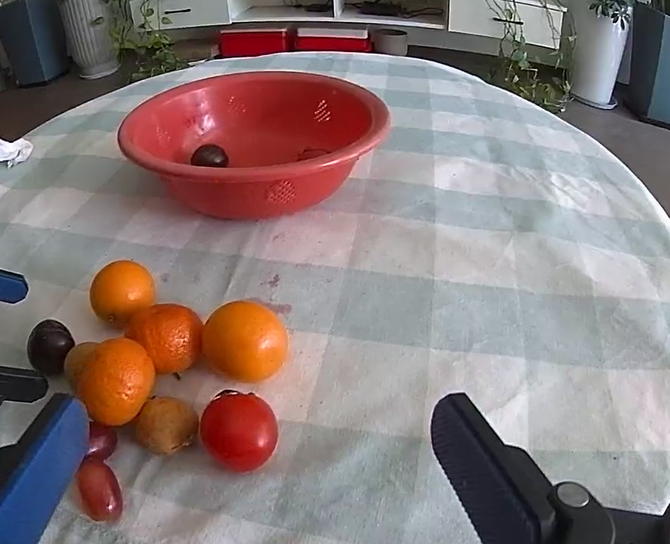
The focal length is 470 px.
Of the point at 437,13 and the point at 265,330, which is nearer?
the point at 265,330

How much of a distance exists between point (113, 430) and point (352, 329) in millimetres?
131

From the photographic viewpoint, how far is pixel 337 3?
1854 millimetres

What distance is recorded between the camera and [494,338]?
0.242 m

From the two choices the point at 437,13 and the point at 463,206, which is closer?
the point at 463,206

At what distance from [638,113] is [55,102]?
9.434ft

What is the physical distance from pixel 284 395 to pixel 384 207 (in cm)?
16.6

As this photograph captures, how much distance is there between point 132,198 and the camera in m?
0.336

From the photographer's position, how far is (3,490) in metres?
0.060

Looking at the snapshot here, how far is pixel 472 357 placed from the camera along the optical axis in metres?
0.232

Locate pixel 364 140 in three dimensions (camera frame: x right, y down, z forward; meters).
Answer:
(0.020, -0.082, 0.284)

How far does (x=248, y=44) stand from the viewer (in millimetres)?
2077

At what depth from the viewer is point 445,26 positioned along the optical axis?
1.804 m

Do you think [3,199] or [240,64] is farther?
[240,64]

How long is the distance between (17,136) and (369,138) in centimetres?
201.2

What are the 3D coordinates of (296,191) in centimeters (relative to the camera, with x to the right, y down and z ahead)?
(-2.3, -5.0, 28.4)

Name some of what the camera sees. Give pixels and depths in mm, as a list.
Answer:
- grapes [99,491]: 151 mm
- tomato [239,432]: 170 mm
- crumpled white tissue [8,149]: 373 mm

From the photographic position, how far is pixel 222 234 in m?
0.303
